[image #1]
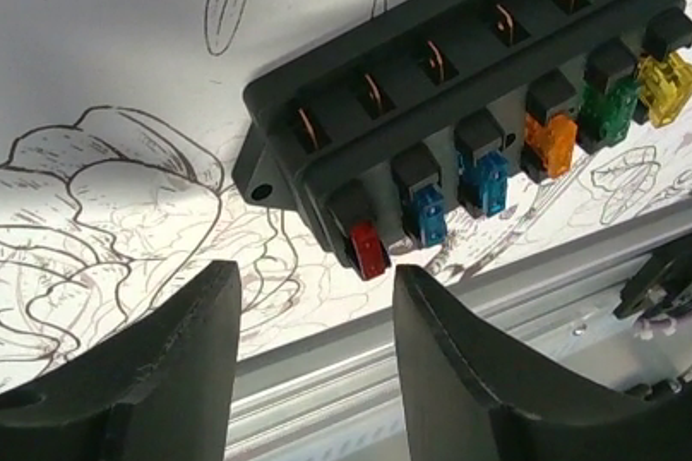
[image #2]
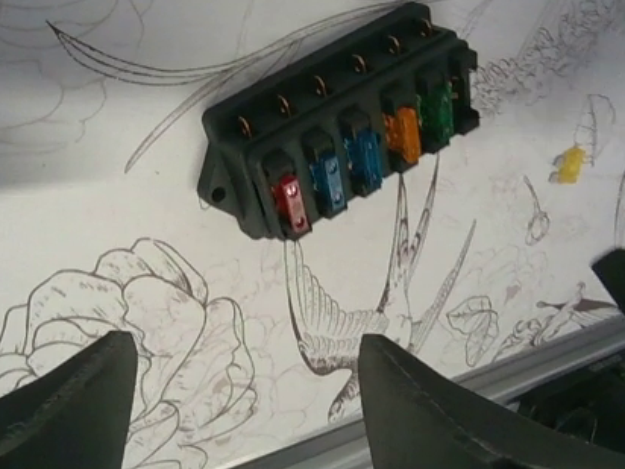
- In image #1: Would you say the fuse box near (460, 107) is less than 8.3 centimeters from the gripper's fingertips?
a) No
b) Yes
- b
